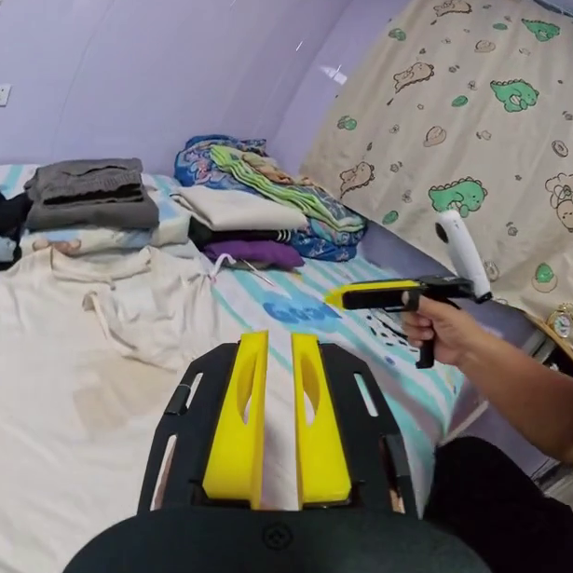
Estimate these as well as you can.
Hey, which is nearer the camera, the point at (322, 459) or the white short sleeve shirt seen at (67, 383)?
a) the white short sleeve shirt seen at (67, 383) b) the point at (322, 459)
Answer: b) the point at (322, 459)
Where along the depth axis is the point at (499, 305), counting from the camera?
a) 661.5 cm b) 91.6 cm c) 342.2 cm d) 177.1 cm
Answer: b) 91.6 cm
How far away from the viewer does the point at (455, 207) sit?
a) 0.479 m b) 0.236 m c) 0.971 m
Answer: c) 0.971 m
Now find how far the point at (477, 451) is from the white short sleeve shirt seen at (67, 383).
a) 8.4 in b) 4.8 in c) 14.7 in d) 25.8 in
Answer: d) 25.8 in
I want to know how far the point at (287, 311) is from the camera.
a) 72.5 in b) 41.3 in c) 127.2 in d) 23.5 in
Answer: d) 23.5 in
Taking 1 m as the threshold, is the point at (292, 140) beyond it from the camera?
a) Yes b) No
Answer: a) Yes
